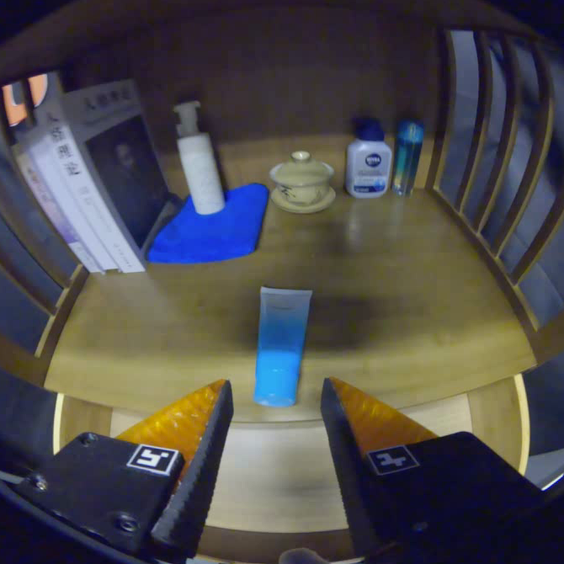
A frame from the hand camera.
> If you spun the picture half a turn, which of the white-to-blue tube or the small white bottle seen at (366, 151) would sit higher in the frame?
the white-to-blue tube
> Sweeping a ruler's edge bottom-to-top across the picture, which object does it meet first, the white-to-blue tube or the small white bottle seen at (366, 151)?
the white-to-blue tube
